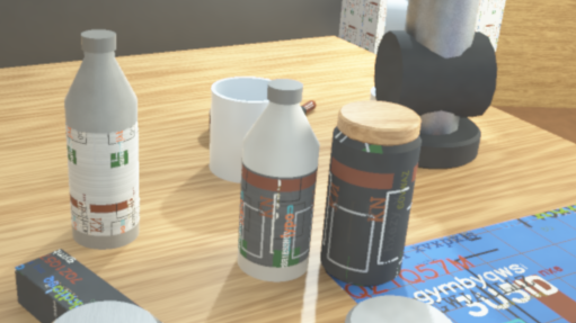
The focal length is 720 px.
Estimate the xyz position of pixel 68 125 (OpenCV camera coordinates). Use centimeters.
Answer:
(-19.6, -3.2, 63.4)

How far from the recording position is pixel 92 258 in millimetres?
660

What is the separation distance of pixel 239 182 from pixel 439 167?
24.8cm

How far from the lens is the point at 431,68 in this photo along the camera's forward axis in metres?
0.856

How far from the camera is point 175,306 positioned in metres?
0.604

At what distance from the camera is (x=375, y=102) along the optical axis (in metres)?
0.642

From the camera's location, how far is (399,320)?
1.815 ft

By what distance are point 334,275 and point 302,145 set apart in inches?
5.03

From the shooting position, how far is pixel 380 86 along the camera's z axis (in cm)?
92.9

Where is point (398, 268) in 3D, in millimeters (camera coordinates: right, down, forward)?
(99, 96, 656)

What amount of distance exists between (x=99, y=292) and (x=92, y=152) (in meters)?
0.137

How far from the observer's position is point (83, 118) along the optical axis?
0.619 m

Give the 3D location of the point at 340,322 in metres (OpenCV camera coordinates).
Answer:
(0.043, 0.133, 0.603)

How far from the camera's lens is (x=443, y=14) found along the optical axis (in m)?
0.844

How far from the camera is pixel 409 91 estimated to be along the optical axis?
0.858 meters
